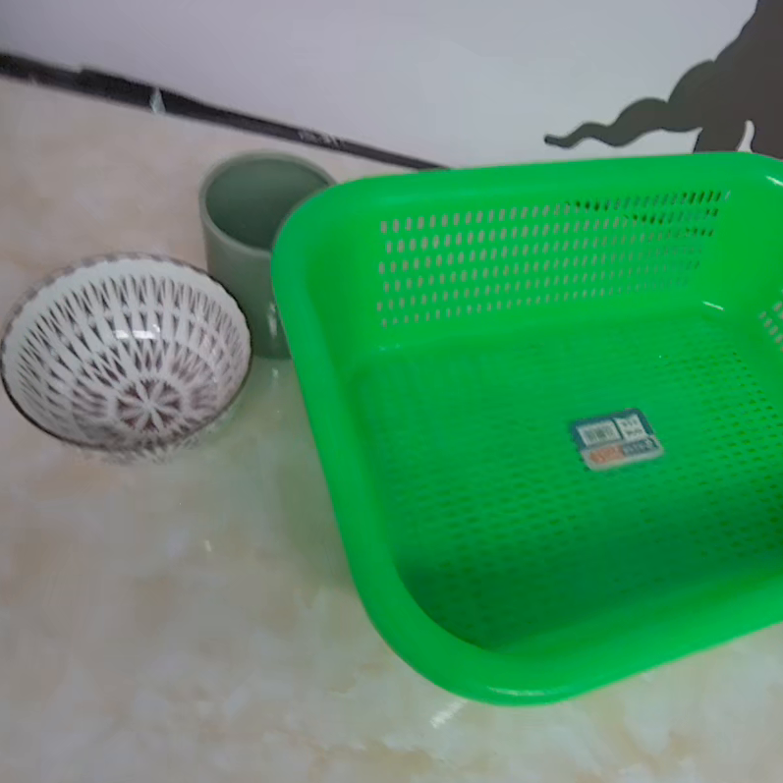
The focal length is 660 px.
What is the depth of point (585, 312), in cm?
45.5
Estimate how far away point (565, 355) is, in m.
0.44
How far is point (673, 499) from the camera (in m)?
0.40
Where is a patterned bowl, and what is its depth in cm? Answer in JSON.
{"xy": [127, 338], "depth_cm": 35.9}
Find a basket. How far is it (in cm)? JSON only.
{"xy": [664, 419], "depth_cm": 42.7}
